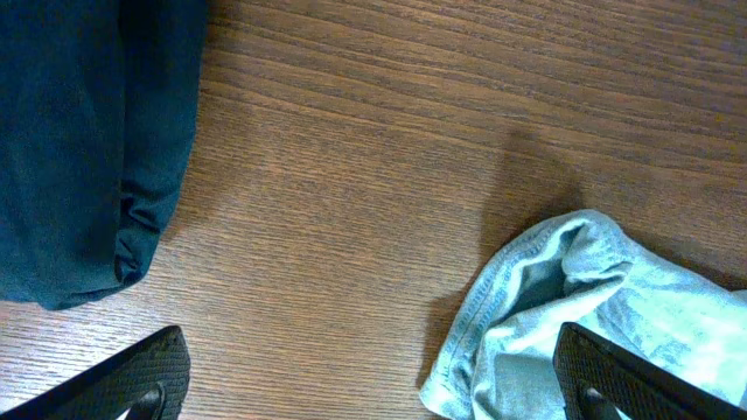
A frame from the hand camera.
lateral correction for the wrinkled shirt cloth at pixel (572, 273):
Right
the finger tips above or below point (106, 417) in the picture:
Above
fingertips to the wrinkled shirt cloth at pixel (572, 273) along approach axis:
0.056 m
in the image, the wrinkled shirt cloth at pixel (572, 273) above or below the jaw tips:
Above
